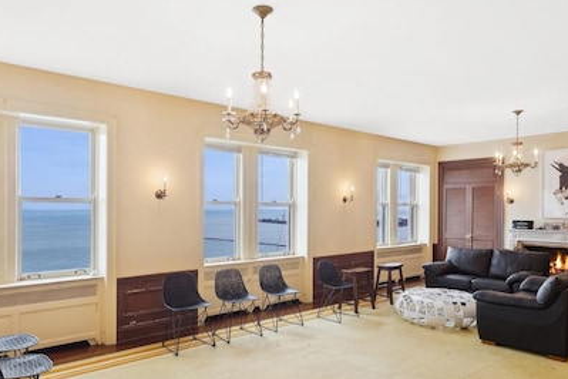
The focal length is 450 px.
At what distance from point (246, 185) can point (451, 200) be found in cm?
499

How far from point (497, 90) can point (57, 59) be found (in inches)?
188

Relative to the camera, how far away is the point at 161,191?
216 inches

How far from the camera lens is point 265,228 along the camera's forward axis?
693 cm

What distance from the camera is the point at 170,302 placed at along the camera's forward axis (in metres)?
4.98

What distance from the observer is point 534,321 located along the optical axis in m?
4.56

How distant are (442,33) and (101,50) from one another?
294 centimetres

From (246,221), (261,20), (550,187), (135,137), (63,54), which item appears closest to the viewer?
(261,20)

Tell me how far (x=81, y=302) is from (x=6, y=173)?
1.53 metres

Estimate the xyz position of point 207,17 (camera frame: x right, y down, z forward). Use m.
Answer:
(-0.57, -1.26, 3.50)

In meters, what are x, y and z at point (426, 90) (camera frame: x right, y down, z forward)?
(1.69, -1.16, 5.50)

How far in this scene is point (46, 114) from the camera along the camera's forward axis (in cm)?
472

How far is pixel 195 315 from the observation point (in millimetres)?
5699

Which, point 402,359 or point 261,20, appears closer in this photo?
point 261,20

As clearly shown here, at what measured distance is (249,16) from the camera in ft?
11.4

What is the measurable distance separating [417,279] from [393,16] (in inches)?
266

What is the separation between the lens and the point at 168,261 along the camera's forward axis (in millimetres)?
5550

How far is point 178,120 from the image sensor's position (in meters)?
5.74

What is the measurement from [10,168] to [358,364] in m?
3.94

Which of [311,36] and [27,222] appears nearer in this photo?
[311,36]

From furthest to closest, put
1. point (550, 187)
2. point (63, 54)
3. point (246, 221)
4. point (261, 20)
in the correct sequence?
point (550, 187), point (246, 221), point (63, 54), point (261, 20)

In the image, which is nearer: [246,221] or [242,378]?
[242,378]

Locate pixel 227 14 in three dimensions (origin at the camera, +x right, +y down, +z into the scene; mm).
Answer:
(-415, -1262, 3452)
